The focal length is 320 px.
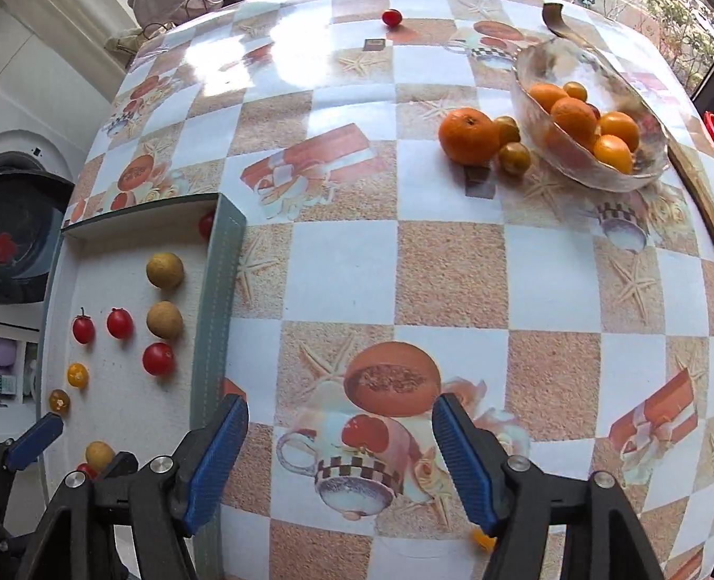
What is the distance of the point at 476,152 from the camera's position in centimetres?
17.5

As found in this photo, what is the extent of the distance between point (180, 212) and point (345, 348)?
0.149m

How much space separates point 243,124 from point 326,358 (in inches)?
8.06

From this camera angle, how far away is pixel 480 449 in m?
0.076

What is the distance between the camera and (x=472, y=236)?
18.3 cm

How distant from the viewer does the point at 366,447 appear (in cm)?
16.4

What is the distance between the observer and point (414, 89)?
0.217 metres

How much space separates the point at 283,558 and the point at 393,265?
0.201 meters

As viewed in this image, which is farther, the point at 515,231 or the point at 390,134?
the point at 390,134

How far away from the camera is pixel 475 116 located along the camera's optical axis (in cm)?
16.8

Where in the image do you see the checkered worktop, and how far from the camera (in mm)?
[447, 273], 180 mm

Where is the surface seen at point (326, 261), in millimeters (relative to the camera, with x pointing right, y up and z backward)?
(-18, 17, -194)

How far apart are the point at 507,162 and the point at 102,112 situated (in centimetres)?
142.2

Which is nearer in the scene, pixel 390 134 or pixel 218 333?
pixel 218 333

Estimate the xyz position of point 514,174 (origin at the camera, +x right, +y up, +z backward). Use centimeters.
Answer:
(10.5, 7.8, -18.9)

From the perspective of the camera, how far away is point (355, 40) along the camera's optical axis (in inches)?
9.65

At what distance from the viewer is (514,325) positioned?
16.7 centimetres

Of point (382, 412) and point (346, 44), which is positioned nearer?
point (382, 412)
